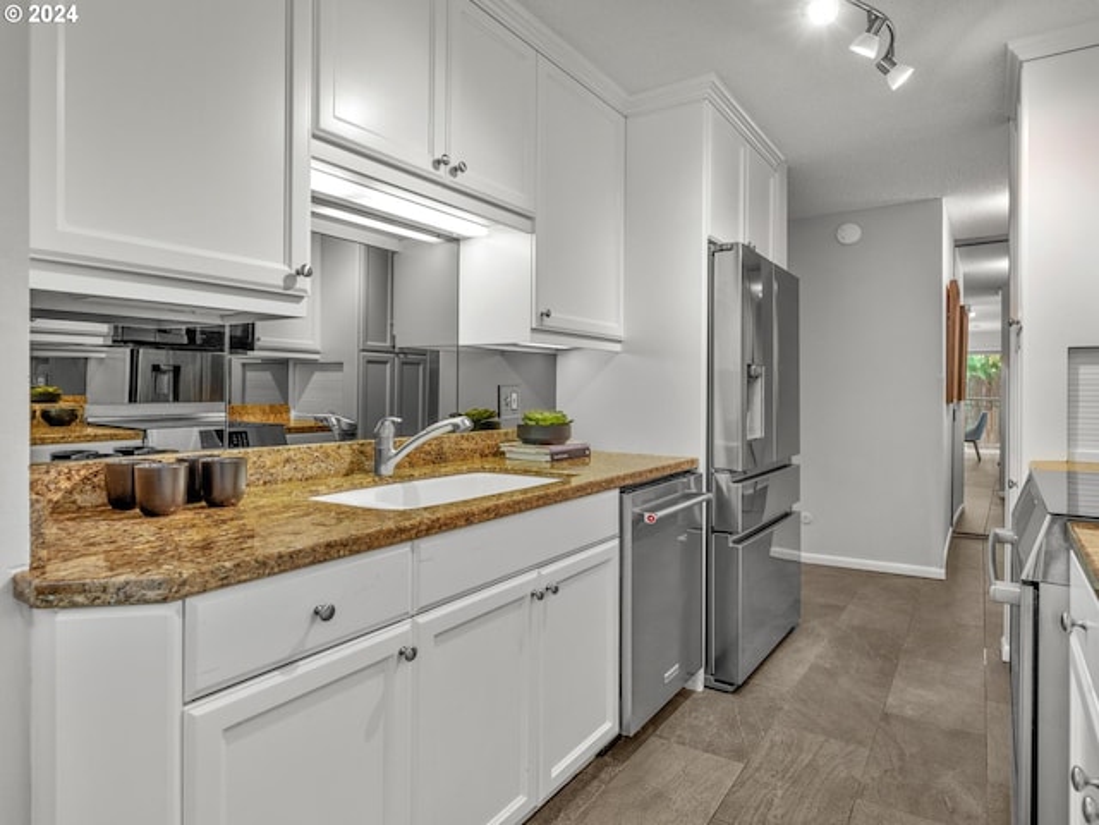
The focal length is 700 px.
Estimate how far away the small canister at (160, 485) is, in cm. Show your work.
Edge pixels: (160, 461), (160, 516)
True size ≈ 11.2 cm
Apparent size = 516 - 461 = 55 px
Distance = focal length * true size / apparent size = 700 * 11.2 / 55 = 142.5 cm
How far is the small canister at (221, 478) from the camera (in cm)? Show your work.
Edge pixels: (224, 455), (224, 507)
True size ≈ 11.3 cm
Apparent size = 507 - 455 = 52 px
Distance = focal length * true size / apparent size = 700 * 11.3 / 52 = 152.1 cm
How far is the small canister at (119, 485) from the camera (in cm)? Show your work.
Edge pixels: (120, 459), (119, 510)
True size ≈ 10.6 cm
Apparent size = sqrt((120 - 119)^2 + (510 - 459)^2) = 51 px
Distance = focal length * true size / apparent size = 700 * 10.6 / 51 = 145.5 cm
